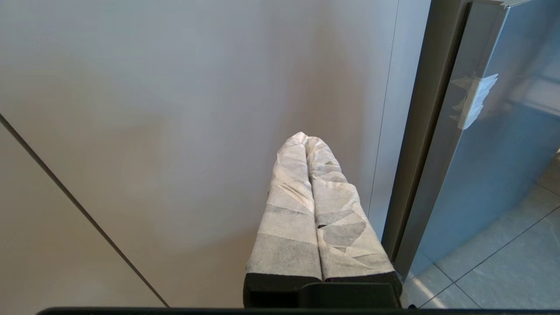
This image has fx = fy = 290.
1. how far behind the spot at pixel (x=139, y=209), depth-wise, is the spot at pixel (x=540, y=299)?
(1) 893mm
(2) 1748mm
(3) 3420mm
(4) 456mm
4
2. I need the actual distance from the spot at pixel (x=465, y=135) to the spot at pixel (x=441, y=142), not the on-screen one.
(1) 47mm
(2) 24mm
1
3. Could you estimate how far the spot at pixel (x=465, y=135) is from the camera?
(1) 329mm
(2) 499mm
2
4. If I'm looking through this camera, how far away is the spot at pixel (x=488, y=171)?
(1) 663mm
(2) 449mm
1
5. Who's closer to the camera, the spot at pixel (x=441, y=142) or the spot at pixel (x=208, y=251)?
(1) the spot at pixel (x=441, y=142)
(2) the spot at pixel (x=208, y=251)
2
